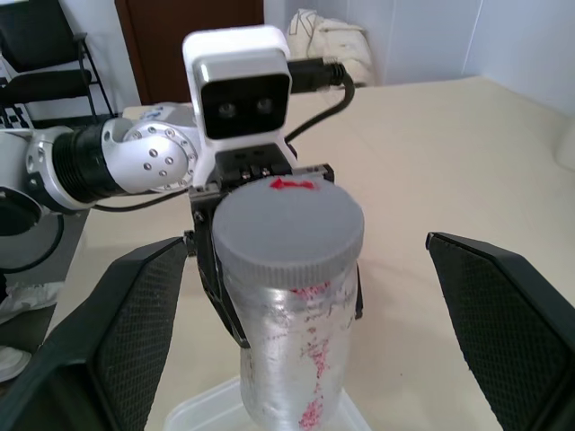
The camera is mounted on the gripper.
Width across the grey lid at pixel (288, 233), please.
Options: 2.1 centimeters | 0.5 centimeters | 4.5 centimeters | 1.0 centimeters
4.5 centimeters
